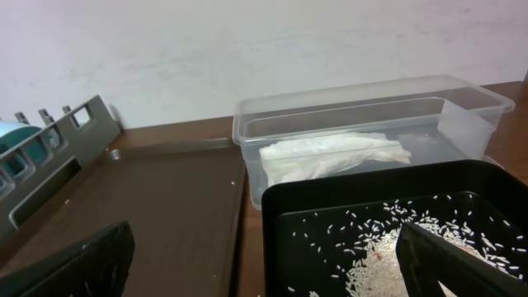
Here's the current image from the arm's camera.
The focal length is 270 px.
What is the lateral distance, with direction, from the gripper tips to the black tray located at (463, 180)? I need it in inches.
9.6 in to the right, approximately.

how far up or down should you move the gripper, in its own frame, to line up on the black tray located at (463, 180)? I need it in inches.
The gripper should go 3.9 in down.

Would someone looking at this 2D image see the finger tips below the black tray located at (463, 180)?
Yes.

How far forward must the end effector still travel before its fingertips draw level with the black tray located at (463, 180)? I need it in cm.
Around 20.6 cm forward.

